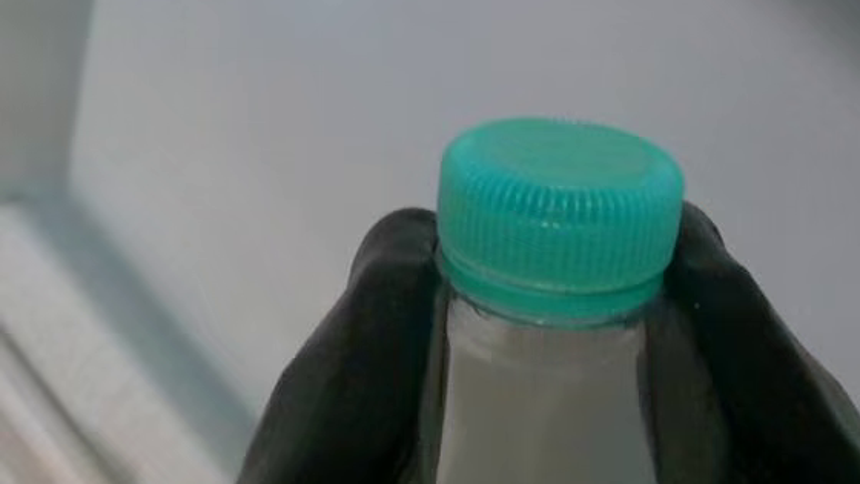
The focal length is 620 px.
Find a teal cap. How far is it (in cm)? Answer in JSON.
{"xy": [558, 211], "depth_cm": 6.7}
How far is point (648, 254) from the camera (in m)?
0.07
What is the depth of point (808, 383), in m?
0.06
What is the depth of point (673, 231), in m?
0.07
